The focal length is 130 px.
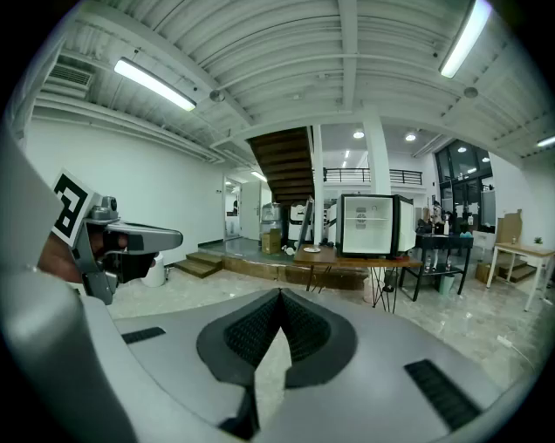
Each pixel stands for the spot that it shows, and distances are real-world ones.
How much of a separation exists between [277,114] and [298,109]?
0.485 metres

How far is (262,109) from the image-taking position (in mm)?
2581

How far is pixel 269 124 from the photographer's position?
8.874 ft

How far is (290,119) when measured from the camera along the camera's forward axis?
2526 millimetres

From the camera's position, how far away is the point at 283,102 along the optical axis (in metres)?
2.357

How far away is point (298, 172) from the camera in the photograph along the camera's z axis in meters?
4.160

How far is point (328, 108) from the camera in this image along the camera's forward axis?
7.297 feet

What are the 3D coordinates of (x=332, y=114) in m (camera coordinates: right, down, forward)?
(1.150, -2.232, 2.204)

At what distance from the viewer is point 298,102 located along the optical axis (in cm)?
233.7

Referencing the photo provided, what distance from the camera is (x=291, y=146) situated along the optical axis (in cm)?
342.8

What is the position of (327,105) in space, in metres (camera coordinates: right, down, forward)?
(1.074, -2.509, 2.206)

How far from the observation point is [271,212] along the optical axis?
12.986ft

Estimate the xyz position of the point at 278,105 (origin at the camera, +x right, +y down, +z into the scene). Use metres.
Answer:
(0.028, -2.639, 2.435)

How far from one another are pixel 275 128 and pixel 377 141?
2.276m
